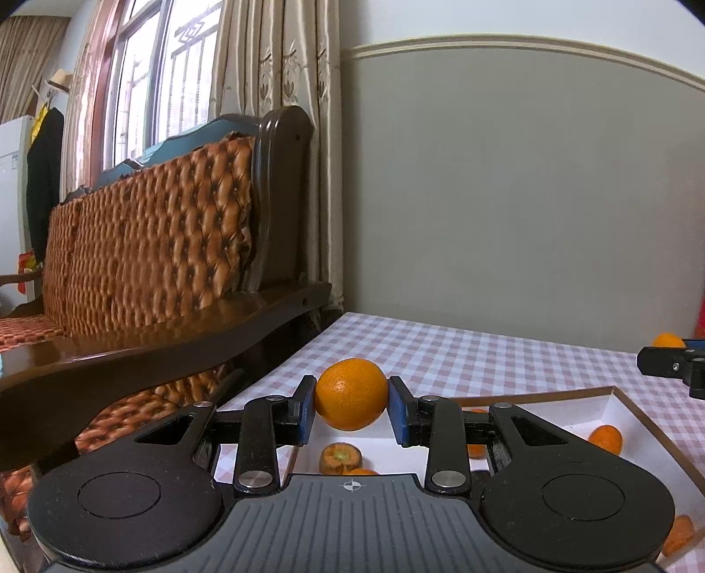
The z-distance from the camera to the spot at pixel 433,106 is 0.509 m.
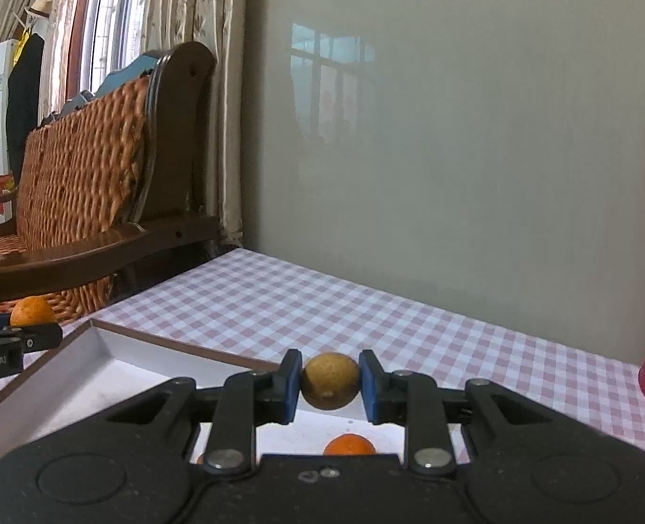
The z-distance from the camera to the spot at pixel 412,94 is 0.442 m.
